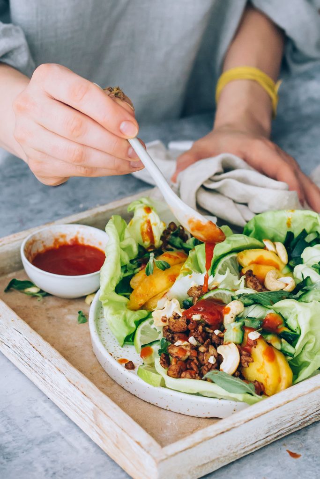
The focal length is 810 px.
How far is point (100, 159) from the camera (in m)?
0.774
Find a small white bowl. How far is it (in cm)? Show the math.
Position in the image: (62, 280)
Endpoints: (21, 255), (99, 271)
Apparent size = √((99 − 21)² + (271 − 255)²) = 80 px
True size ≈ 8.5 cm
Distance = focal length × true size ÷ apparent size = 810 × 8.5 ÷ 80 = 86.1 cm
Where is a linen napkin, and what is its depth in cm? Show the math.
Position in the image: (221, 184)
Endpoints: (149, 154), (300, 208)
Apparent size = √((300 − 149)² + (208 − 154)²) = 160 px
True size ≈ 18.3 cm
Distance = focal length × true size ÷ apparent size = 810 × 18.3 ÷ 160 = 92.6 cm
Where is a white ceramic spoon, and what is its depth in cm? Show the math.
Position in the image: (177, 203)
Endpoints: (128, 140), (213, 242)
Apparent size = √((213 − 128)² + (242 − 140)²) = 133 px
True size ≈ 13.3 cm
Distance = focal length × true size ÷ apparent size = 810 × 13.3 ÷ 133 = 81.0 cm
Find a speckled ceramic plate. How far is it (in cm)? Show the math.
Position in the image: (137, 384)
Endpoints: (90, 334), (226, 416)
Apparent size = √((226 − 90)² + (416 − 334)²) = 159 px
True size ≈ 14.5 cm
Distance = focal length × true size ÷ apparent size = 810 × 14.5 ÷ 159 = 73.9 cm
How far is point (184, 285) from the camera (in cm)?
80.1
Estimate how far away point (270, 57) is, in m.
1.198
